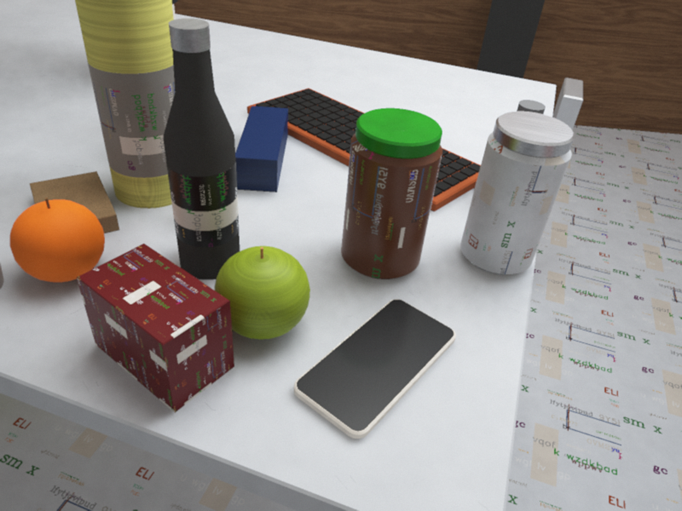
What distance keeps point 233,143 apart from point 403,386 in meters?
0.250

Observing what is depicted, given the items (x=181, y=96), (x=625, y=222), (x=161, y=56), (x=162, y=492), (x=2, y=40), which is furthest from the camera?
(x=625, y=222)

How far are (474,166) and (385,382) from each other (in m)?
0.389

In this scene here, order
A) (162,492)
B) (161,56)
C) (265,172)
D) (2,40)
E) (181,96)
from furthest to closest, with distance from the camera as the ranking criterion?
(162,492)
(2,40)
(265,172)
(161,56)
(181,96)

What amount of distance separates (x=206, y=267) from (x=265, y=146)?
8.23 inches

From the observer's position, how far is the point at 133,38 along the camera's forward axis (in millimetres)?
513

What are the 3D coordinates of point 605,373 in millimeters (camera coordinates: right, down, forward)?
(831, 371, 1722)

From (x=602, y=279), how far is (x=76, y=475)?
186.8 centimetres

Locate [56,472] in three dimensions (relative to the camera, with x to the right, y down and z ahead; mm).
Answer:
(-692, 528, 1335)

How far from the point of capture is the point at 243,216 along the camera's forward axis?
62.6 cm

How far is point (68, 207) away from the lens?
0.493 metres

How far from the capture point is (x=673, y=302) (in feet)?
6.638

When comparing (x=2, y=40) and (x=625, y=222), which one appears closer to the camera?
(x=2, y=40)

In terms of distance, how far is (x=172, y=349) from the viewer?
0.378m

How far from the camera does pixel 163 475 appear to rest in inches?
53.07

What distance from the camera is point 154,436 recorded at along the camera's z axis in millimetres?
400

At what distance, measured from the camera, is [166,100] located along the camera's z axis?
56.6 centimetres

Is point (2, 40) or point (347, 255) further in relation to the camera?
point (2, 40)

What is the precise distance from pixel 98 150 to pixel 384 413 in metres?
0.532

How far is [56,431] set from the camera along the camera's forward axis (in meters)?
1.422

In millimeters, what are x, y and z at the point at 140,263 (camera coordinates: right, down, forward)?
(-158, 6, 431)

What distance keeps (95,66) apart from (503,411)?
1.610ft

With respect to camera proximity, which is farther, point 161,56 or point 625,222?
point 625,222
